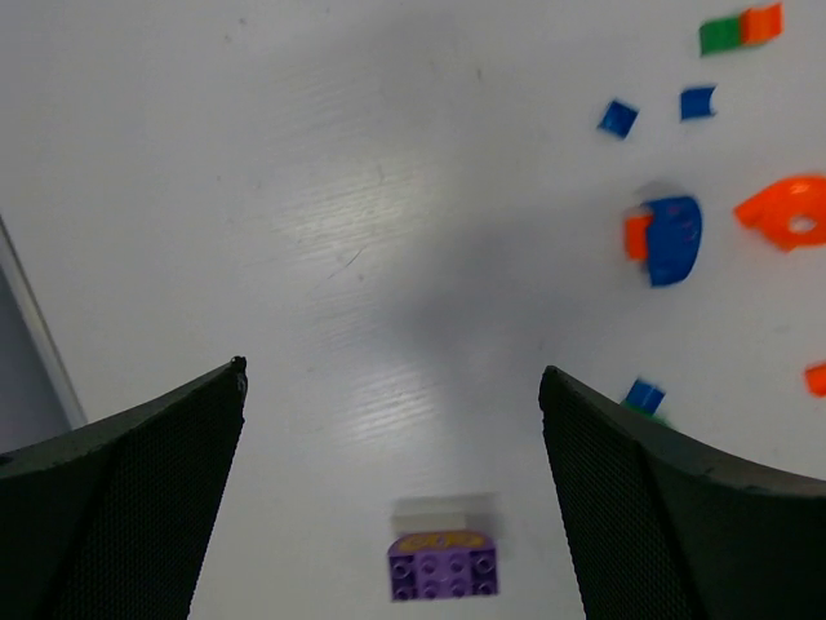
**Which way, right or left, should the view swing so the shot moves off the green brick at (718, 32) and onto the purple lego brick at (434, 565)?**
Left

**Suppose someone at the camera is told the purple lego brick at (434, 565) is leftward of the green brick at (718, 32). Were they told the truth?**
Yes

**If the photo were read like a map with north at the top, which of the green brick at (718, 32) or the purple lego brick at (434, 565) would be further north?**
The green brick

